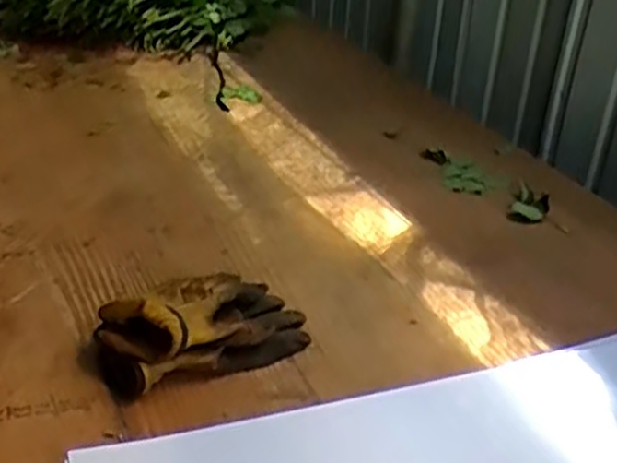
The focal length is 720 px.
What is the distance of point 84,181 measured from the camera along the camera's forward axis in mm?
1062

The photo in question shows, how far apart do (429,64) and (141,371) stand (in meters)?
1.238

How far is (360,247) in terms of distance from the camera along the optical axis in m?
0.916

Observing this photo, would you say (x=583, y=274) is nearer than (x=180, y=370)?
No

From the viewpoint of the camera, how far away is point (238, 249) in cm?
89.9

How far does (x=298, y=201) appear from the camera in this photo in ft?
3.283

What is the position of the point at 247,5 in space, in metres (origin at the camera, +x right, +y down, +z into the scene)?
(-0.136, -0.500, 1.607)

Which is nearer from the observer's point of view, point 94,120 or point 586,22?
point 94,120

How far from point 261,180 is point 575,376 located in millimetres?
529

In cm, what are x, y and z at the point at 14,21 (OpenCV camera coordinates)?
(-56.0, -39.9, 138.3)

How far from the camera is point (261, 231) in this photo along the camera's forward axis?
941 mm

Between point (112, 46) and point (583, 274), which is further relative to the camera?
point (112, 46)

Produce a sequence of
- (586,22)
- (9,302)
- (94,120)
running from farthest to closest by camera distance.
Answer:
(586,22) > (94,120) > (9,302)

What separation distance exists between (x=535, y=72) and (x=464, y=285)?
0.699m

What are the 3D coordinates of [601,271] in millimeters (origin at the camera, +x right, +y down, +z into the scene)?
(369, 50, 907)

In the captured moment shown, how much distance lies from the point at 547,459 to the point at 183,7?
1182 mm

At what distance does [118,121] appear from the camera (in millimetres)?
1163

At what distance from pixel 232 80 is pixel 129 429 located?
0.897m

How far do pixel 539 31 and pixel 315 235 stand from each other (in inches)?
29.47

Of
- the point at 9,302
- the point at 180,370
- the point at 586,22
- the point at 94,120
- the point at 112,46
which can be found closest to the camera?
the point at 180,370

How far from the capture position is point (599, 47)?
1.264 metres

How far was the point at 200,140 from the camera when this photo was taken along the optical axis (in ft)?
3.756

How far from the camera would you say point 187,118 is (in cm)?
119.6
